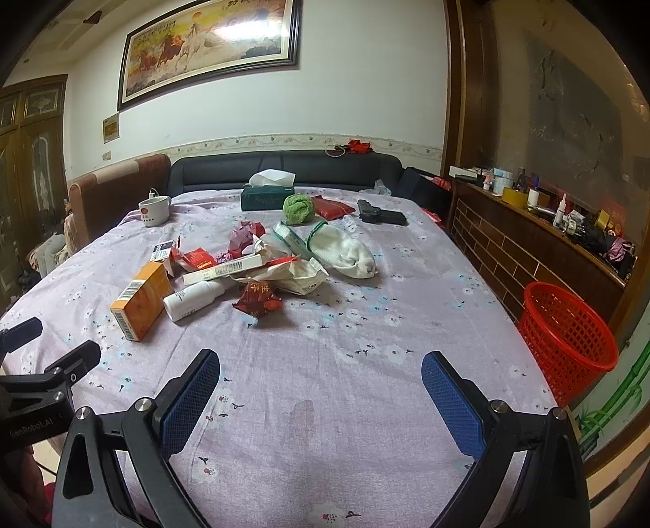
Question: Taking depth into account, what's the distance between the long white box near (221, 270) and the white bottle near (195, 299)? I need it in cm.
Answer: 4.8 centimeters

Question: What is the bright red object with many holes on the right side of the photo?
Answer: It is a red plastic basket.

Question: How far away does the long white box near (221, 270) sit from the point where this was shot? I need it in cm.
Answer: 28.9 centimeters

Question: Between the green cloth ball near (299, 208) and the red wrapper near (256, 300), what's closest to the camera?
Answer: the red wrapper

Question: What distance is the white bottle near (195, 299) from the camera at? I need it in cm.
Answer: 26.6 centimeters

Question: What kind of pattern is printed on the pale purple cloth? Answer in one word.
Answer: Floral

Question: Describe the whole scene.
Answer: A pile of small items, including a white bottle, an orange box and shiny red packages, sits on a large cloth-covered surface in a room. Black gripper jaws with blue pads reach in from the bottom left and bottom right. A framed picture hangs on the white wall behind, and a cluttered wooden ledge runs along the right side.

